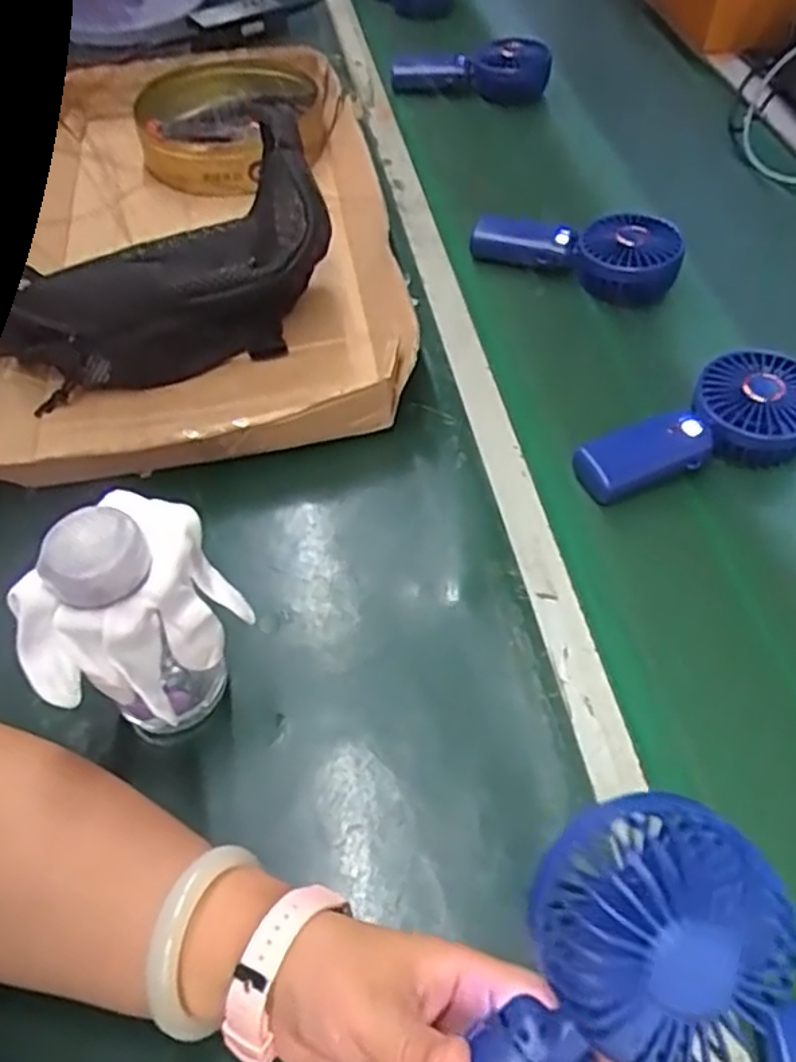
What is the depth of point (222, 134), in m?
0.78
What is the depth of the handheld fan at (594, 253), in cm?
70.0
